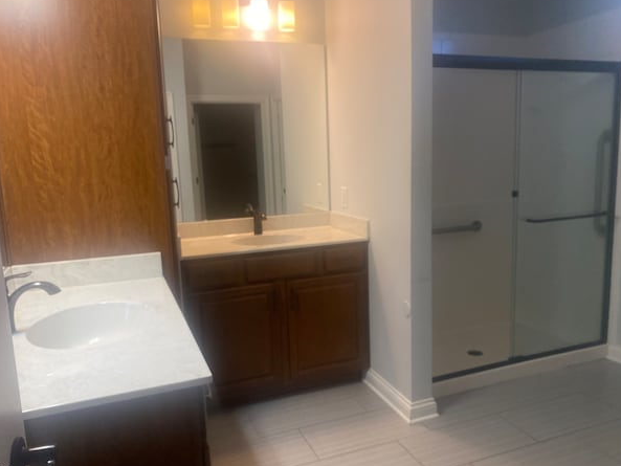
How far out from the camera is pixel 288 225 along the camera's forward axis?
3.06m

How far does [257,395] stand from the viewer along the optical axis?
2608 millimetres

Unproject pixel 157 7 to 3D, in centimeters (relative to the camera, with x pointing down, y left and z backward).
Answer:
(-90, 61, -193)

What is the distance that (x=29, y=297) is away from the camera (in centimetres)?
179

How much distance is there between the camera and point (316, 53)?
2982 millimetres

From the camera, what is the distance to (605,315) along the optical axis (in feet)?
9.83

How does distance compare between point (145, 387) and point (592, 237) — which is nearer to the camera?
point (145, 387)

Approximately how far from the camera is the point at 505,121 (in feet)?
10.6

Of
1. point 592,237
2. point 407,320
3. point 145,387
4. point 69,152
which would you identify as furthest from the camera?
point 592,237

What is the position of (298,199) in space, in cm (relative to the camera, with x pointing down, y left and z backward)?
(-21, 7, -308)

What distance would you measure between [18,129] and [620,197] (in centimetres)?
313

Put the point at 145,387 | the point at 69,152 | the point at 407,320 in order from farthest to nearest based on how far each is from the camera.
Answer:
the point at 407,320
the point at 69,152
the point at 145,387

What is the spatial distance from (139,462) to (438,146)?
8.84 feet

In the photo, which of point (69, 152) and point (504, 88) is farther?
point (504, 88)

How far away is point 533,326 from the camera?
3.36 metres

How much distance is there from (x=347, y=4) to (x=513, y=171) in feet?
5.17

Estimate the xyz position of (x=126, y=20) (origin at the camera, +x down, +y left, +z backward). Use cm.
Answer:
(-81, 70, -185)

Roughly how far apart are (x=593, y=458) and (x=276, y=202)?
2.08 m

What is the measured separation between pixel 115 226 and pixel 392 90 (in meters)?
1.38

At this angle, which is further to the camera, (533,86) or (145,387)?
(533,86)

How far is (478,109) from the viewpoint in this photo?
322 centimetres

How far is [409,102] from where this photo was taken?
2165 millimetres

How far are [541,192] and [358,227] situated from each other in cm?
144
